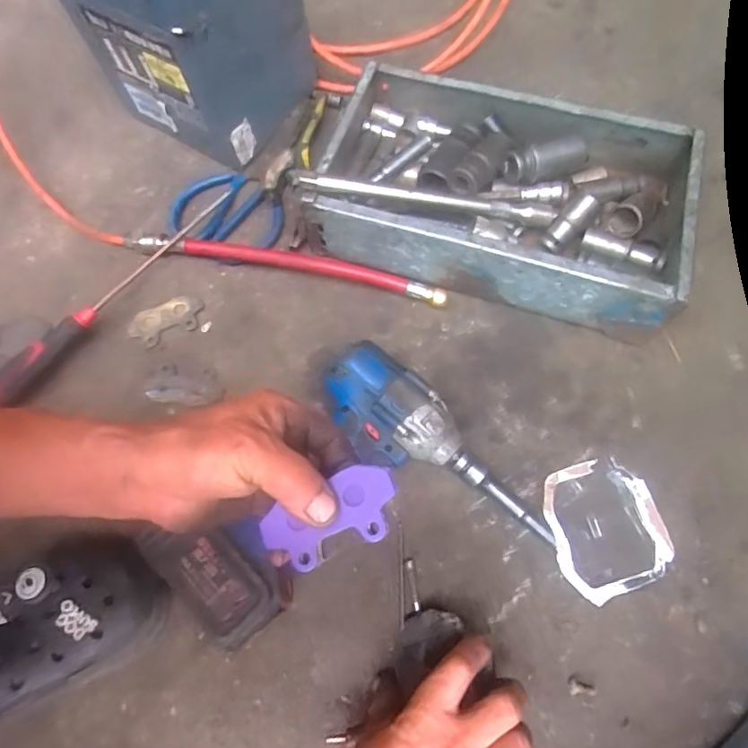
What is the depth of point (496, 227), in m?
0.471
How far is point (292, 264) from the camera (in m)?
0.517
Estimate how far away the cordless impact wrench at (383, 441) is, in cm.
41.1
